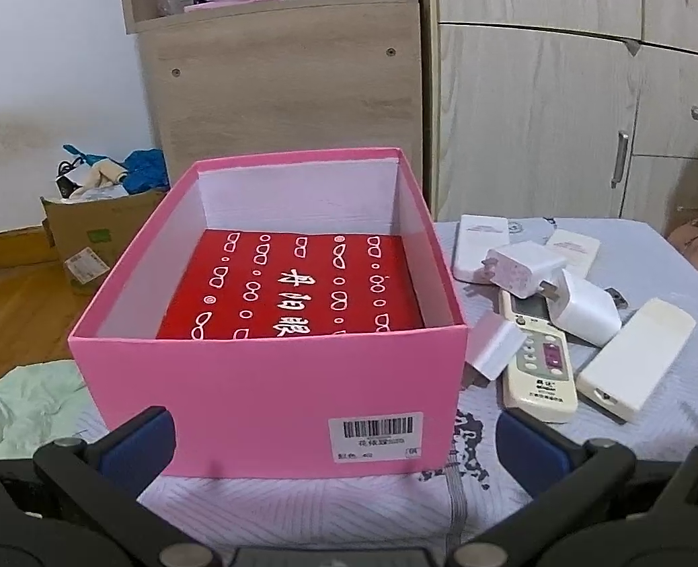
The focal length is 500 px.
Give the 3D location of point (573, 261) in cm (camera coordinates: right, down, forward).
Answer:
(22.2, -2.2, 46.3)

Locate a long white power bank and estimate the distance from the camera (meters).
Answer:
(637, 357), 0.332 meters

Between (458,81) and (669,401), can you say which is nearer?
(669,401)

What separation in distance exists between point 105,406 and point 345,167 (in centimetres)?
32.1

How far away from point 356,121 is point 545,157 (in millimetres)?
340

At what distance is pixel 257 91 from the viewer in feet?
2.59

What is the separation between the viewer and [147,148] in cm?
118.8

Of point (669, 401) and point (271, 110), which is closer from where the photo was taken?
point (669, 401)

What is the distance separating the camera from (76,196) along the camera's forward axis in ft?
3.54

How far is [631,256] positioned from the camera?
49.8 centimetres

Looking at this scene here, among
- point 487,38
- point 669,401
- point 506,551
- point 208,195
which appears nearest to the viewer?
point 506,551

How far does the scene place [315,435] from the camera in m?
0.27

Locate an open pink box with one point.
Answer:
(271, 397)

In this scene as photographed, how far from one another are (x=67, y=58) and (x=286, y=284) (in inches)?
42.41

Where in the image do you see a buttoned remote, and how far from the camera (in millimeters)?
(540, 364), 342 millimeters

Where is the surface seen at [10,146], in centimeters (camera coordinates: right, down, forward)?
(-95.5, -39.8, 115.6)

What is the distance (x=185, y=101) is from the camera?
2.598 ft

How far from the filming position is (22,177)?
1.21m

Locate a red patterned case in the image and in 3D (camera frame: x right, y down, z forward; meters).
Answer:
[298,296], at (-0.043, 0.011, 0.428)

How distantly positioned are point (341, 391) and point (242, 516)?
101mm

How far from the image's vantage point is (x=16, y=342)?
100.3cm
